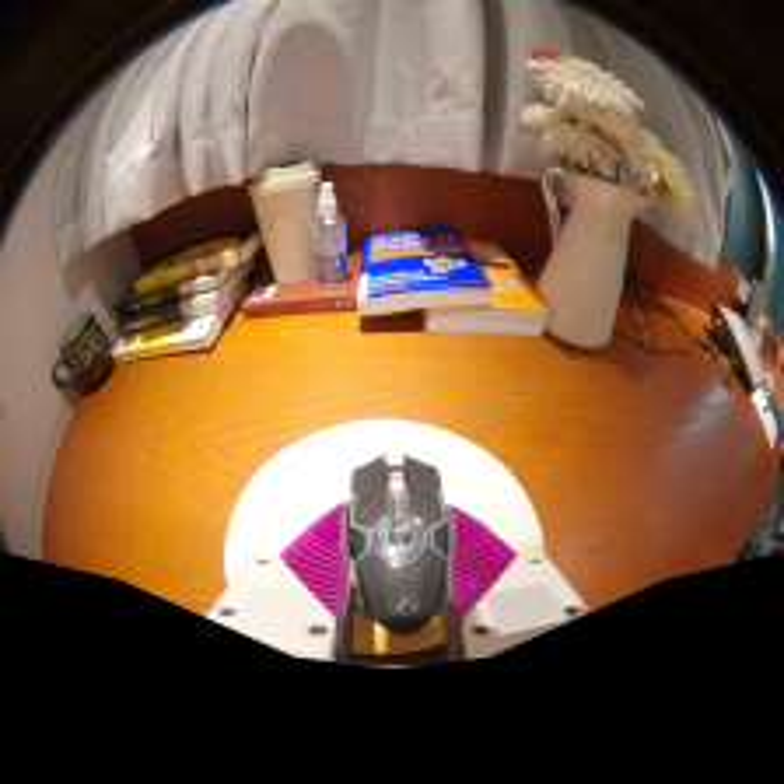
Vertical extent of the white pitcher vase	205mm.
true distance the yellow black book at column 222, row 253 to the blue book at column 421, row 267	255mm.
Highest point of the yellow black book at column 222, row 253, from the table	96mm.
